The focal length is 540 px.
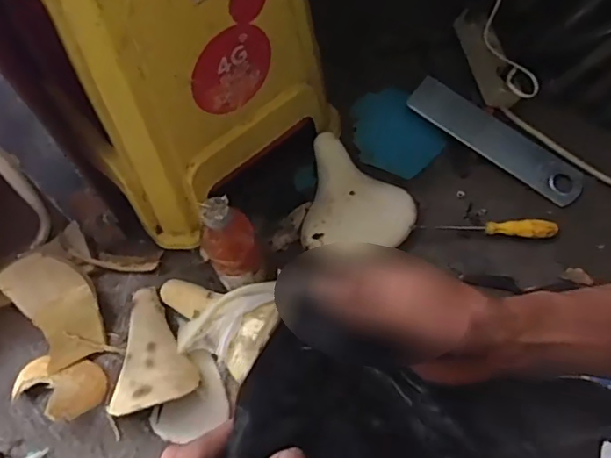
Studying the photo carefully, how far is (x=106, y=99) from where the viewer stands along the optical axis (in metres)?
0.601

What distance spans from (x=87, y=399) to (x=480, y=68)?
794 mm

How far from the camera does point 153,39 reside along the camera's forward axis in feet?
1.814

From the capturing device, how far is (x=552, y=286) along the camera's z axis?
799 millimetres

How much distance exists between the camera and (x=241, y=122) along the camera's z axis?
2.417 feet

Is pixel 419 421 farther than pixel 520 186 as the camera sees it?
No

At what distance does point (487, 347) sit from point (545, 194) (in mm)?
597

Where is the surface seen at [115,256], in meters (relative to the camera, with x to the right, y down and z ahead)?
(-0.291, 0.042, 0.827)

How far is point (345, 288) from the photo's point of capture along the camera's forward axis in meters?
0.375

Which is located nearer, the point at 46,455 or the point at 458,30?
the point at 46,455

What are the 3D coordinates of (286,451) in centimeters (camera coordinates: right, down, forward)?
(-1.0, 11.3, 27.5)

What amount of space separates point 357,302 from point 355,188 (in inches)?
18.39

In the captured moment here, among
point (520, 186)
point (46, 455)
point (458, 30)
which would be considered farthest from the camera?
point (458, 30)

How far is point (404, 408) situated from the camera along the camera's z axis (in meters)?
0.317

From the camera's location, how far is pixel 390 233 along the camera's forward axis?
79.9 centimetres

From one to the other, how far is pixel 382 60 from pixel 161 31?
0.558 meters

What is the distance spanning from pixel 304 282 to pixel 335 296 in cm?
2.4

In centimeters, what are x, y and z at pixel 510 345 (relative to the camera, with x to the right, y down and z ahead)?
(13.6, 7.7, 36.0)

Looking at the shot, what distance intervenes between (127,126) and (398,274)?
1.321ft

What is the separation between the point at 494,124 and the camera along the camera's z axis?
0.908 metres

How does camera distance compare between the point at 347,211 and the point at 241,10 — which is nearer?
the point at 241,10

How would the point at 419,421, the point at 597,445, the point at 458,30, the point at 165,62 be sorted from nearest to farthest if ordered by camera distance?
the point at 419,421 → the point at 597,445 → the point at 165,62 → the point at 458,30

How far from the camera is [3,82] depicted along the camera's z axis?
0.548m
